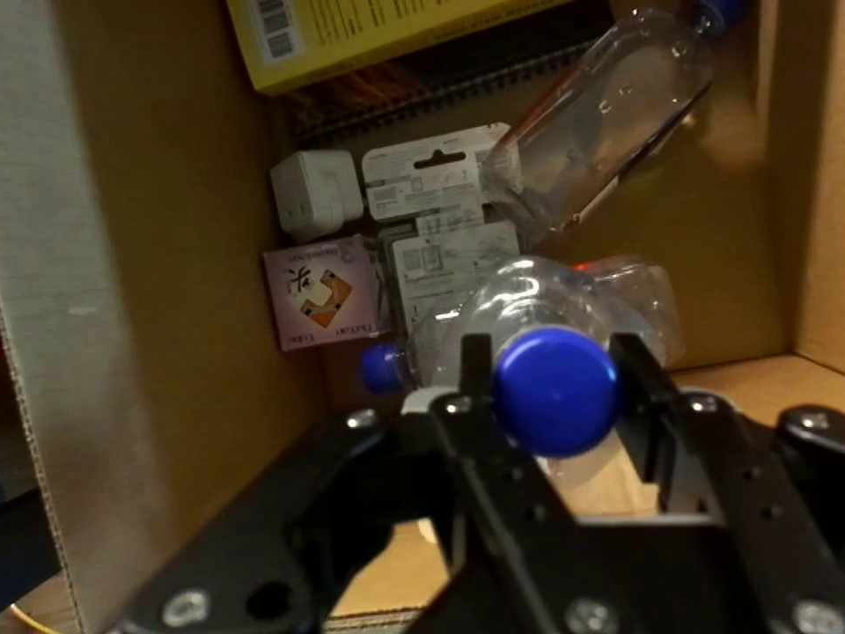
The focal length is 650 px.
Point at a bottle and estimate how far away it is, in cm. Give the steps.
Pixel: (611, 111)
Edges: (566, 74), (647, 155)
Span in pixels = sqrt((647 - 566)**2 + (155 - 74)**2) = 115 px
Real span ~ 6.8 cm
Distance = focal length * real span / span in pixels = 650 * 6.8 / 115 = 38.4 cm
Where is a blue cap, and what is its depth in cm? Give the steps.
Pixel: (556, 397)
Edges: (555, 328), (555, 457)
Span in pixels = 457 - 328 = 129 px
Real span ~ 2.9 cm
Distance = focal length * real span / span in pixels = 650 * 2.9 / 129 = 14.6 cm
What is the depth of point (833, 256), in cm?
32.6
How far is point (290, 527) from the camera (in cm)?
9.2
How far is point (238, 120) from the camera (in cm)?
39.9
